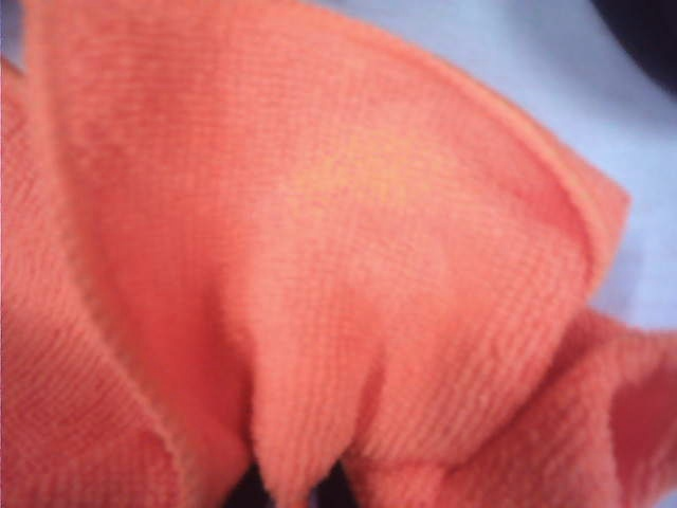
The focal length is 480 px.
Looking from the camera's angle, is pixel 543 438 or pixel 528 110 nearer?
pixel 543 438

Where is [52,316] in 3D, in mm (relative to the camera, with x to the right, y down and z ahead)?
(-56, 12, 92)

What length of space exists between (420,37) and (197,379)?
3.40 inches

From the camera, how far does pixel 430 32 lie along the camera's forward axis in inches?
4.27

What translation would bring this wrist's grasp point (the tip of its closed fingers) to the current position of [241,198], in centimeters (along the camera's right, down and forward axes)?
(-1.2, -4.9, 0.0)

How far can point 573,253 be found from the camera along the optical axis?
93 millimetres

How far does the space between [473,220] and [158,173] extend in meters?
0.06

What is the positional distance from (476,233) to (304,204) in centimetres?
3.4

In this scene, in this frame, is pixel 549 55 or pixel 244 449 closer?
pixel 244 449

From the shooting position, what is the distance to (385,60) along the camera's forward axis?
98mm

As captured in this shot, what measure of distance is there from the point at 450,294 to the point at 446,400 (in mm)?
19

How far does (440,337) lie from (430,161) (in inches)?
1.38

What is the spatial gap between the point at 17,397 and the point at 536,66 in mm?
126

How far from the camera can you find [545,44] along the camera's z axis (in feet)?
0.35

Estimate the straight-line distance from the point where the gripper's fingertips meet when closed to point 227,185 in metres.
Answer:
0.05

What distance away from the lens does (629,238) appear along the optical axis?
10.5 cm

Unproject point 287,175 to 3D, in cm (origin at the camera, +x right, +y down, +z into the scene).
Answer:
(-1.2, -1.6, 9.6)

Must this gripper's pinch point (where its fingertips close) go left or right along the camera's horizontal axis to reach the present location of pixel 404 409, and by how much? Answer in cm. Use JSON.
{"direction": "right", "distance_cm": 2.0}

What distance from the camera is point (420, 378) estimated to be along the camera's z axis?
0.09m

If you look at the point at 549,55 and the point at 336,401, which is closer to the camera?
the point at 336,401

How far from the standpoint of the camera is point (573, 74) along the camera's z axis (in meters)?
0.11

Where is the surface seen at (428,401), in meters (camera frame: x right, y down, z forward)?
(0.015, 0.026, 0.087)

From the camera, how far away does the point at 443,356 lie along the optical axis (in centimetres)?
8.9

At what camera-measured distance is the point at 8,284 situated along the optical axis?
93mm
